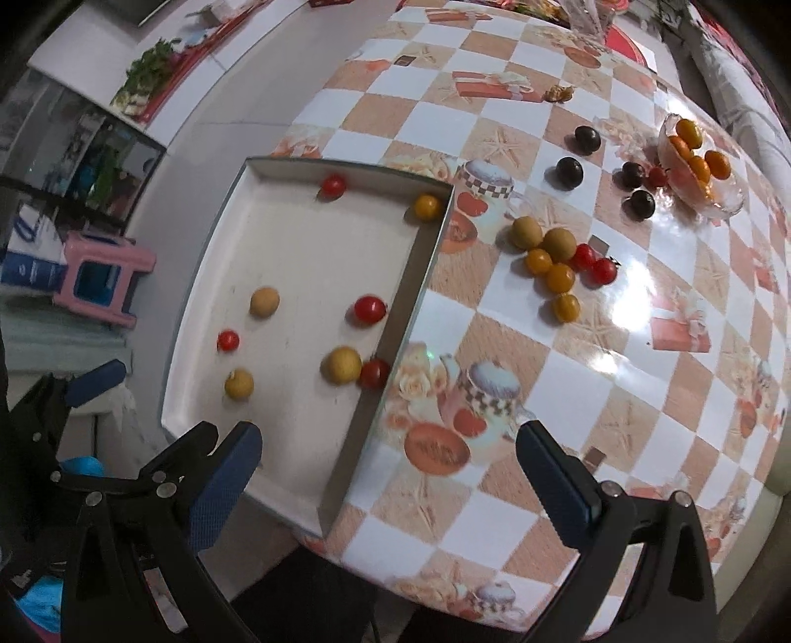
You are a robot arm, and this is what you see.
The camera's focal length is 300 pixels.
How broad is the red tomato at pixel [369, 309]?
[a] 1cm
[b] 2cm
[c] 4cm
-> b
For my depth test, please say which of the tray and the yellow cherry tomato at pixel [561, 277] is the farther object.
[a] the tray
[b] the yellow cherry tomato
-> a
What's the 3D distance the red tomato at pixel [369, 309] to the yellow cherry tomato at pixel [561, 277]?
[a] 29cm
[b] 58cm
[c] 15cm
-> c
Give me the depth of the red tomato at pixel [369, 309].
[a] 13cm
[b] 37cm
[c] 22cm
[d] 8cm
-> c
